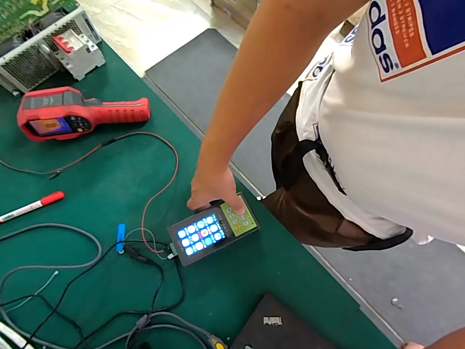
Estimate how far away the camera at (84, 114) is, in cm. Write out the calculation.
Edge pixels: (16, 120), (149, 101)
Real size: about 26.6 cm
Apparent size = sqrt((149 - 16)^2 + (120 - 101)^2) = 134 px
Focal length: about 270 px
Distance = focal length * real size / apparent size = 270 * 26.6 / 134 = 53.6 cm
